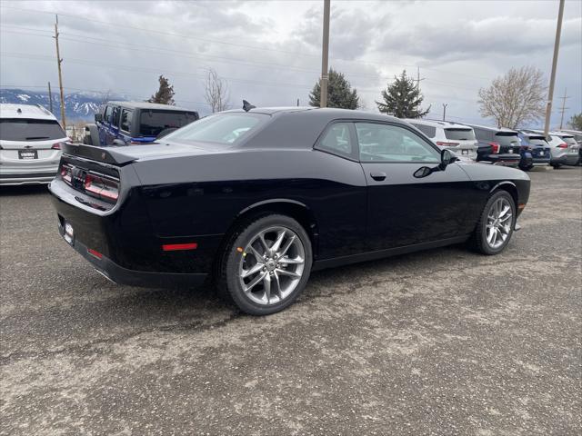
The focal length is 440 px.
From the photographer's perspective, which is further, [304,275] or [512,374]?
[304,275]

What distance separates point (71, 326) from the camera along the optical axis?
2.87 m

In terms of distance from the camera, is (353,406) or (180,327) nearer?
(353,406)

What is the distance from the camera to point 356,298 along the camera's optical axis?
351 cm

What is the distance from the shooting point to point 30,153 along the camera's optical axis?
764 cm

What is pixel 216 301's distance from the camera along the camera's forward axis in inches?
132

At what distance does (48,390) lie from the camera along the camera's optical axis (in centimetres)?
222

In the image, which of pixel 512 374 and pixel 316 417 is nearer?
pixel 316 417

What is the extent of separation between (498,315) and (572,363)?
2.14 ft

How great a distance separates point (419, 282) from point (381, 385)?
5.64 feet

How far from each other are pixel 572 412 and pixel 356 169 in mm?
2057

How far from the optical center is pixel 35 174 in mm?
7695

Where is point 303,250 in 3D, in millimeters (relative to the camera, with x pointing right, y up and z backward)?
(90, -237, -3236)

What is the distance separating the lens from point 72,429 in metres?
1.94

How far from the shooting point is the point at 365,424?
2.04m

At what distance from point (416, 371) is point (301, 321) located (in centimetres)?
88

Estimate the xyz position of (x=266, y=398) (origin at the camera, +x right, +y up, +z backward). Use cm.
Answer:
(-12, -90, -220)

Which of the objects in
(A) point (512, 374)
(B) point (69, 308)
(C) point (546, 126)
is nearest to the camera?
(A) point (512, 374)

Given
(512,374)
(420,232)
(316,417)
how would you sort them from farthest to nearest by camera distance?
(420,232), (512,374), (316,417)

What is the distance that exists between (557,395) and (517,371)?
0.24 meters

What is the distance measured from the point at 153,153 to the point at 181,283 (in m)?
0.87

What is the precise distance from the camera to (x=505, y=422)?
6.88ft

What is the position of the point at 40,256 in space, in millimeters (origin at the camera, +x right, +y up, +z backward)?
(-2434, -376, -4281)
